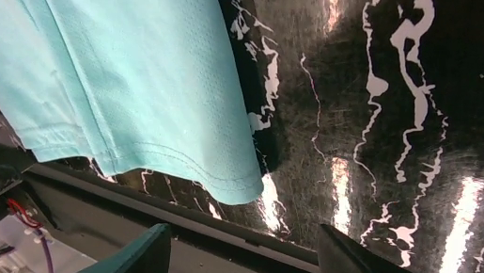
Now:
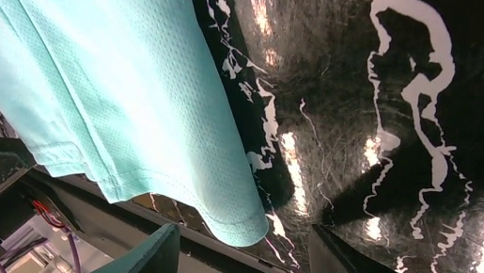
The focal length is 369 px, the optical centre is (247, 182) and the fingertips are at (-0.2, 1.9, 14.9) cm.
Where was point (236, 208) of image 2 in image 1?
[237, 163]
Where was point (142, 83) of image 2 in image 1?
[153, 46]
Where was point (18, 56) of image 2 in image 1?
[16, 33]
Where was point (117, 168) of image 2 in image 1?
[115, 141]
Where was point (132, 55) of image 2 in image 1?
[146, 17]
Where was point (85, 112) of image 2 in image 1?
[87, 83]
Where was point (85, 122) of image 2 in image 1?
[87, 94]
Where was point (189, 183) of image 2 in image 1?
[190, 145]
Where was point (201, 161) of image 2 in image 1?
[209, 115]
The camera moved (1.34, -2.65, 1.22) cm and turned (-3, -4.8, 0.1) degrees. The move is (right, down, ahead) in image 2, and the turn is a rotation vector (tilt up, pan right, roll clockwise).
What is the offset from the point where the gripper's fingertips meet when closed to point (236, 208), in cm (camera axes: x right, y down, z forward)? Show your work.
Same point in image 1: (237, 163)
Lens distortion: small
Corrected for the turn = (237, 163) rotated by (3, 4.8, -0.1) degrees = (268, 144)
Parallax in y = 144 - 208 = -64 px
Pixels from centre = 144 - 182 = -38 px
Depth = (focal length × move down - pixels from centre × move ahead) / parallax = (369 × (-2.65) - (-38) × 1.22) / (-64) = (-977.85 - (-46.36)) / (-64) = -931.49 / (-64) = 14.6 cm
Right of the camera = (x - centre x) × depth / focal length = (236 - 247) × 14.6 / 369 = -0.4 cm
Down from the camera = (y - centre y) × depth / focal length = (208 - 182) × 14.6 / 369 = 1.0 cm
From the fingertips = (right, down, depth) - fingertips = (-0.4, 1.0, 14.6) - (-0.2, 1.9, 14.9) = (-0.2, -0.9, -0.3) cm
Between the fingers? maybe
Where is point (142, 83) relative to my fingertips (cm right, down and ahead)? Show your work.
Same point in image 1: (153, 46)
Lens distortion: small
Corrected for the turn = (153, 46) rotated by (3, 4.8, -0.1) degrees = (183, 26)
Parallax in y = 26 - 83 = -57 px
Pixels from centre = 26 - 182 = -156 px
Depth = (focal length × move down - pixels from centre × move ahead) / parallax = (369 × (-2.65) - (-156) × 1.22) / (-57) = (-977.85 - (-190.32)) / (-57) = -787.53 / (-57) = 13.8 cm
Right of the camera = (x - centre x) × depth / focal length = (142 - 247) × 13.8 / 369 = -3.9 cm
Down from the camera = (y - centre y) × depth / focal length = (83 - 182) × 13.8 / 369 = -3.7 cm
From the fingertips = (right, down, depth) - fingertips = (-3.9, -3.7, 13.8) - (-0.2, 1.9, 14.9) = (-3.7, -5.6, -1.1) cm
Between the fingers? no
